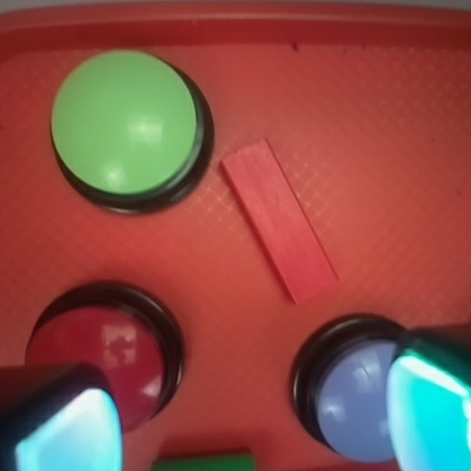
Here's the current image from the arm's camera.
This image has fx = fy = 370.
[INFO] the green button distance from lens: 0.17 m
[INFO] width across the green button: 0.07 m
